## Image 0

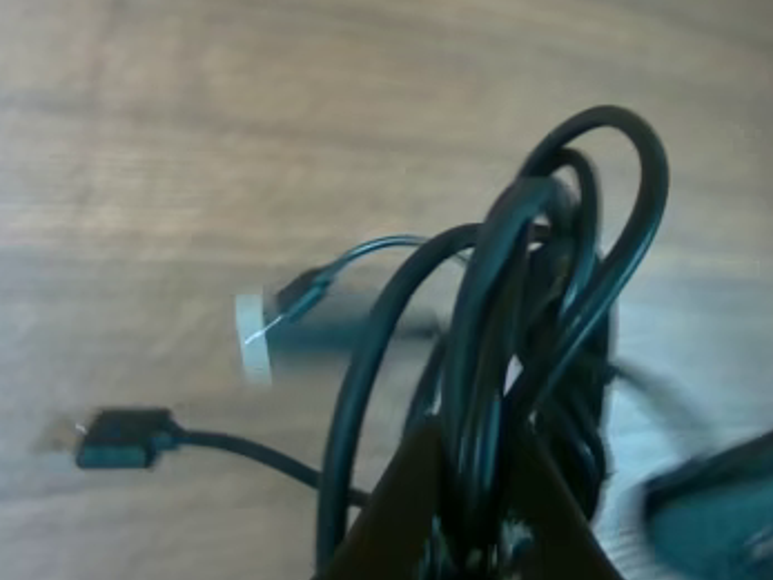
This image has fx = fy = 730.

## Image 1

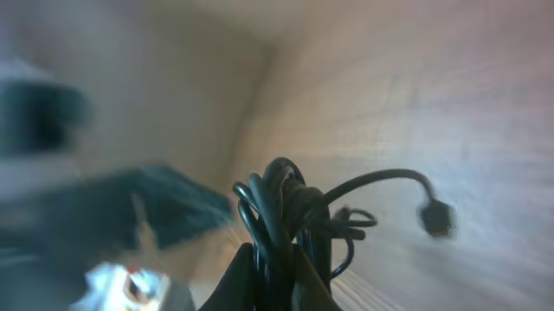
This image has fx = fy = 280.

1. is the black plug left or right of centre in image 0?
left
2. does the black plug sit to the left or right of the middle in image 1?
right
